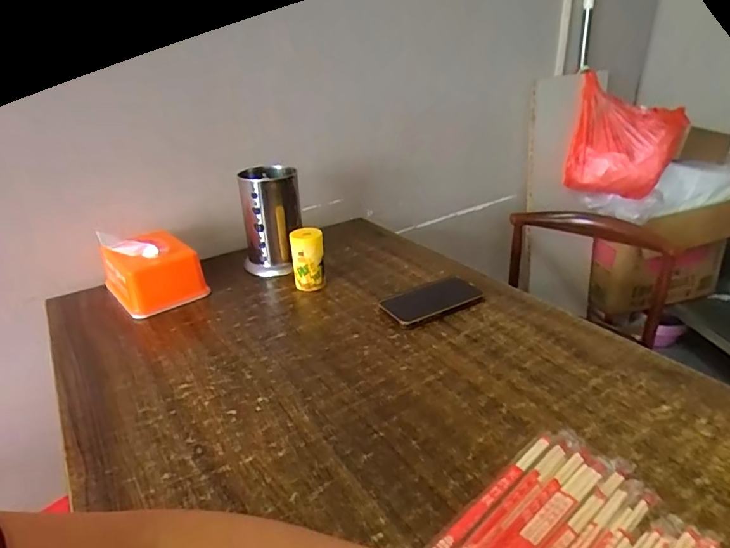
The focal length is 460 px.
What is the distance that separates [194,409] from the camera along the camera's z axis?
0.481 m

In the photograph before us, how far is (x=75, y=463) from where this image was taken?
0.416 m

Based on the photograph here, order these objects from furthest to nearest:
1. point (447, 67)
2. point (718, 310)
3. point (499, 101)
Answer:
point (718, 310) → point (499, 101) → point (447, 67)

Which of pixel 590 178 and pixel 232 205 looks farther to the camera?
pixel 590 178

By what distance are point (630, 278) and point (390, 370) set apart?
1.221 m

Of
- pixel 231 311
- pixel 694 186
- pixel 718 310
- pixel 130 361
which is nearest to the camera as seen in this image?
pixel 130 361

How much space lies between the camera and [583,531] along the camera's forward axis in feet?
1.120

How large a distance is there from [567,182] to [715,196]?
0.445 meters

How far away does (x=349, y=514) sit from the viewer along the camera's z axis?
0.375 metres

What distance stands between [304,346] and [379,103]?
20.56 inches

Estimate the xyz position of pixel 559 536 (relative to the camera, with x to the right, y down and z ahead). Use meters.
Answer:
(0.142, 0.192, 0.339)

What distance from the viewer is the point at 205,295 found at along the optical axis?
68.0 centimetres

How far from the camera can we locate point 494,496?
375 millimetres

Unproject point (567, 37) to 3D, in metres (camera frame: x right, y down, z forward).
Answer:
(0.517, -0.603, 1.184)

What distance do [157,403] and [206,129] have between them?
1.112 ft

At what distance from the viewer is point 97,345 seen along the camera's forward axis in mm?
589

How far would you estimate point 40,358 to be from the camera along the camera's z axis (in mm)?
689

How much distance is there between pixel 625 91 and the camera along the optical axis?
1.508m

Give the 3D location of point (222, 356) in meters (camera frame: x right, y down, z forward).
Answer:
(-0.172, 0.099, 0.557)

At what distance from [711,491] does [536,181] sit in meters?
0.997

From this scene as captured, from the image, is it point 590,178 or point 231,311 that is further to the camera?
point 590,178

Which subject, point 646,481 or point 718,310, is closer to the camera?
point 646,481

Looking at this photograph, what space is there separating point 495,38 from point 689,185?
2.549 ft
